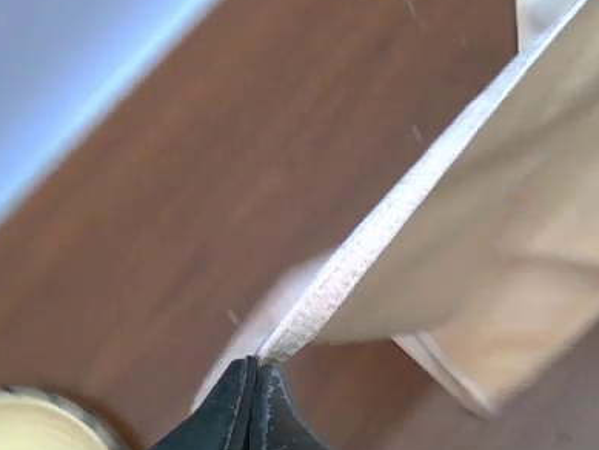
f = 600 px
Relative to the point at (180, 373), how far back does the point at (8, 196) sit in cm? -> 7.3
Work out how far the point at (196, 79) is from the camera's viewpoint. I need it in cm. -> 50.0
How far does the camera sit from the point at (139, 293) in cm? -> 43.6
